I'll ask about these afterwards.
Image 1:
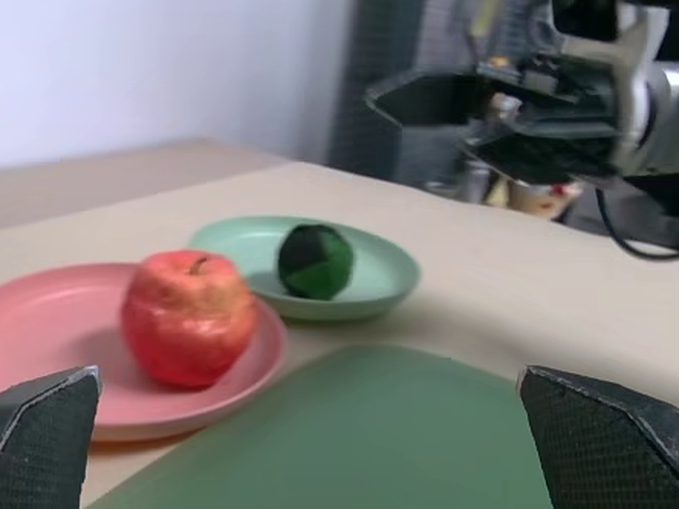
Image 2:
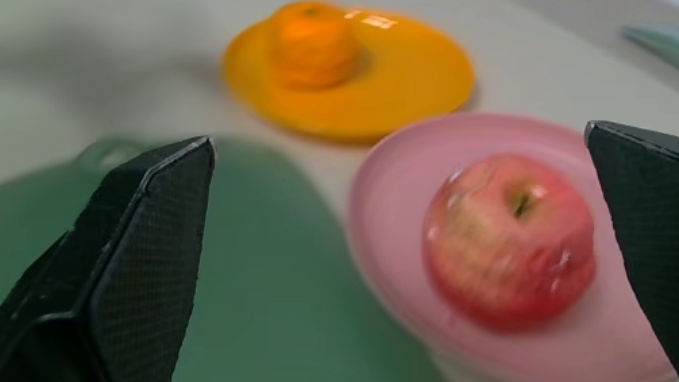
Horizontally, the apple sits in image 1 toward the left.
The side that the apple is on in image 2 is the right.
